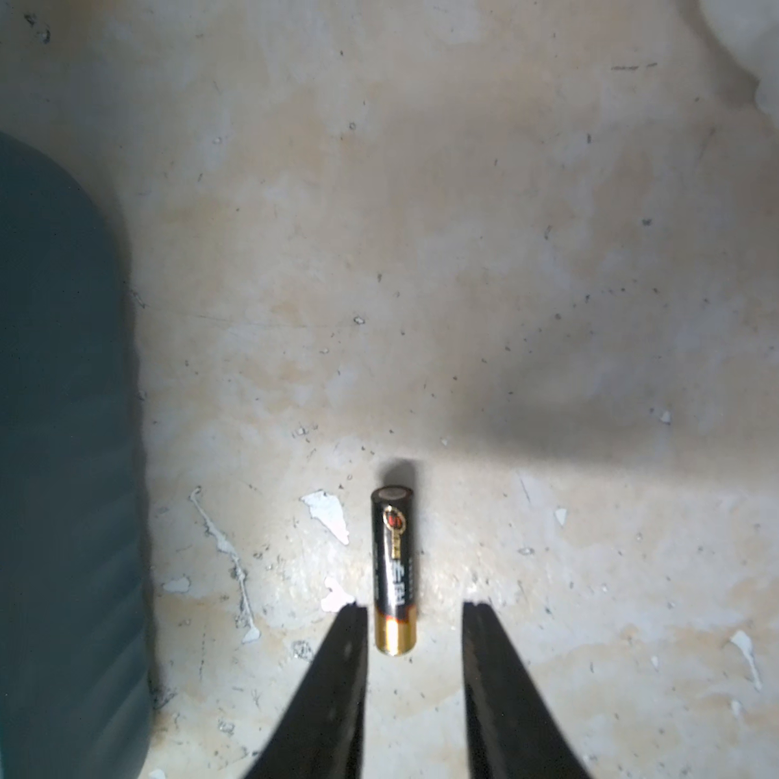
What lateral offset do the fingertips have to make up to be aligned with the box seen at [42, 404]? Left 8.8 centimetres.
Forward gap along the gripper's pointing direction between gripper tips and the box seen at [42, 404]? Roughly 2.8 centimetres.
